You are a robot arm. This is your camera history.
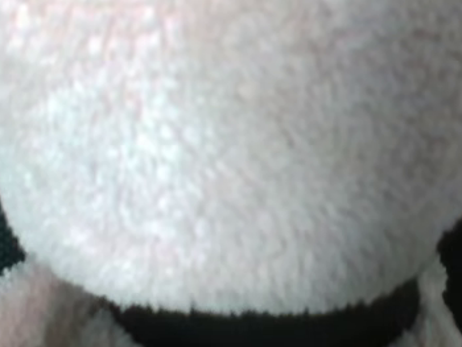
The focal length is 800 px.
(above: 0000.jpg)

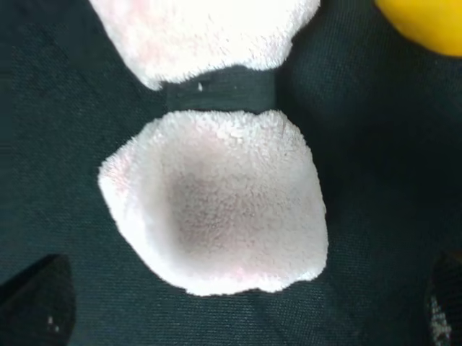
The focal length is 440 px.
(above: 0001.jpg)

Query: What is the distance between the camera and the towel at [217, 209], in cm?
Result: Approximately 18.0 centimetres
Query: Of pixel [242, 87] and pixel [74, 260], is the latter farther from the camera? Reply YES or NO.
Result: YES
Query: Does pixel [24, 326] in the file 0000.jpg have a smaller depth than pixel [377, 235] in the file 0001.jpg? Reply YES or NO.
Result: YES
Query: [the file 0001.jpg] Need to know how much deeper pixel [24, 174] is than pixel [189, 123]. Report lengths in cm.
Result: Approximately 5.8 centimetres
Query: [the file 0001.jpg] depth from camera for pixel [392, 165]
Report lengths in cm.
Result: Approximately 26.0 centimetres
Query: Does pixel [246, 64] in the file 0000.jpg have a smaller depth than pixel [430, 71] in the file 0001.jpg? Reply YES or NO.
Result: YES
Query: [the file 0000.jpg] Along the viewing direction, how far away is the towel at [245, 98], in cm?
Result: Approximately 8.6 centimetres
